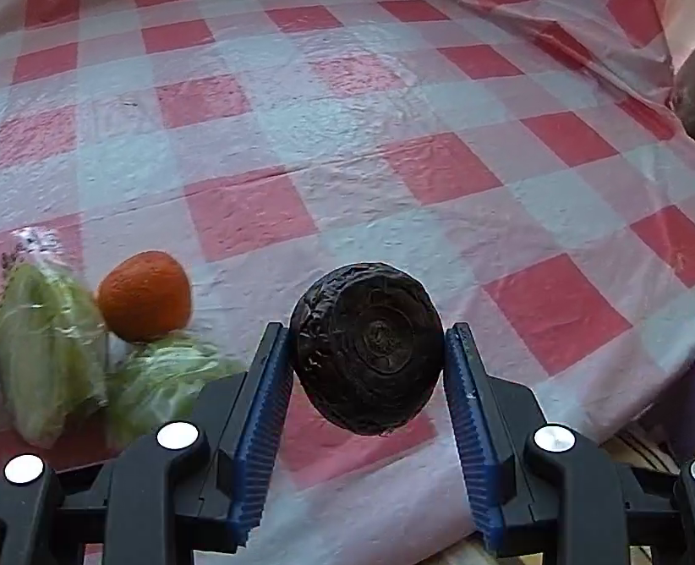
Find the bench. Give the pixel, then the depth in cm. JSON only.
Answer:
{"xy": [216, 90], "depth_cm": 32.1}

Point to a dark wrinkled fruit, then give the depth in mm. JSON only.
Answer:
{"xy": [369, 359], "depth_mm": 116}

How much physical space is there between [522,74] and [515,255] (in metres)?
0.208

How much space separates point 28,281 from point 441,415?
0.511 feet

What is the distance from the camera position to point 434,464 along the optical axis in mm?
180

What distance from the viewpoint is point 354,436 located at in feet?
0.609

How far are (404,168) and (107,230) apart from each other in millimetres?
163

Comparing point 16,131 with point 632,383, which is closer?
point 632,383

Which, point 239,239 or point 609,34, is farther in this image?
point 609,34

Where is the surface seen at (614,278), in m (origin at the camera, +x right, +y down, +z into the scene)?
(0.137, 0.001, 0.245)

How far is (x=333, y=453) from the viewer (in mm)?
181

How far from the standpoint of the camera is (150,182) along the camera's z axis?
0.851 feet

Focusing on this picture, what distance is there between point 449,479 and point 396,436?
0.026 metres

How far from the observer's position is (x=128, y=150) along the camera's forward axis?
275mm

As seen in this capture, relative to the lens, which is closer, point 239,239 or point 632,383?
point 632,383

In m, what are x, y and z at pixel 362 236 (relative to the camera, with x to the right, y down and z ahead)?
(0.007, -0.022, 0.249)

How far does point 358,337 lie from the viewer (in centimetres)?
11.6

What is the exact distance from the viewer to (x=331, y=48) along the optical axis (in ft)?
1.227

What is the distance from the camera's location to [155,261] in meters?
0.186
